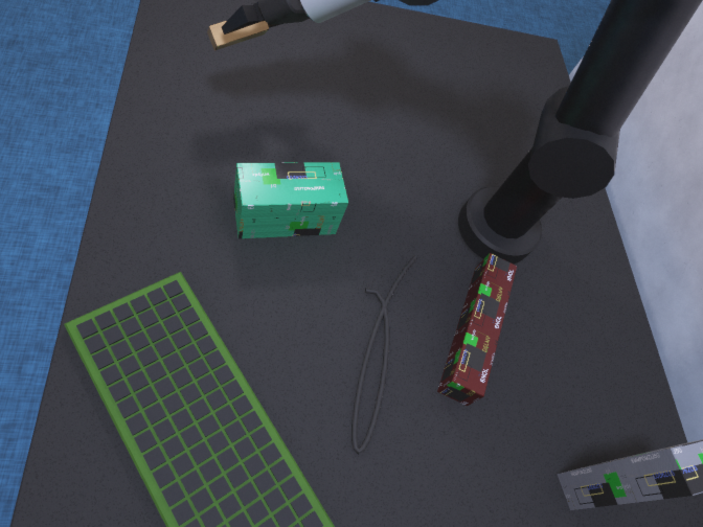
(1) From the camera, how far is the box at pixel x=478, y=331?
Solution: About 62.3 cm
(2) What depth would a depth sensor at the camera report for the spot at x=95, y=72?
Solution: About 154.4 cm
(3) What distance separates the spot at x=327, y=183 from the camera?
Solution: About 63.5 cm
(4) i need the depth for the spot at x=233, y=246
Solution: About 64.8 cm
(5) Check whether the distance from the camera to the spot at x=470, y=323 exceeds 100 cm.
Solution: Nope
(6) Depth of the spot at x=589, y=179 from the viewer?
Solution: About 57.3 cm
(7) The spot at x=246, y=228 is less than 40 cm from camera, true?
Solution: Nope
